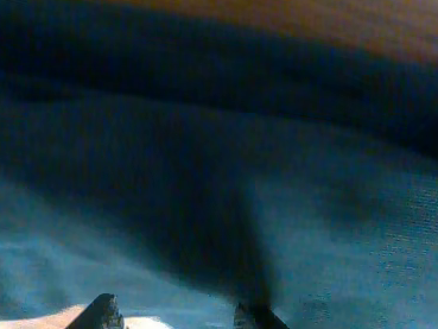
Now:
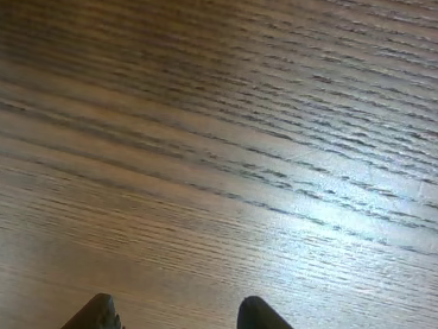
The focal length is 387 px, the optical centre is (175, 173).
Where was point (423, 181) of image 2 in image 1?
out of view
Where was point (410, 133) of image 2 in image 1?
out of view
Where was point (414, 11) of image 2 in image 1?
out of view
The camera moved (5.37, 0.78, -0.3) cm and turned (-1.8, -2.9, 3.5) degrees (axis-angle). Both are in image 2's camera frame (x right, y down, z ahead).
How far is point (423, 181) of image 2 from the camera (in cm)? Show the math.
Same point in image 1: out of view, so can't triangulate
Estimated depth ≈ 11.9 cm
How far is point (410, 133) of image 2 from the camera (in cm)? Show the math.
Same point in image 1: out of view, so can't triangulate
Estimated depth ≈ 11.0 cm
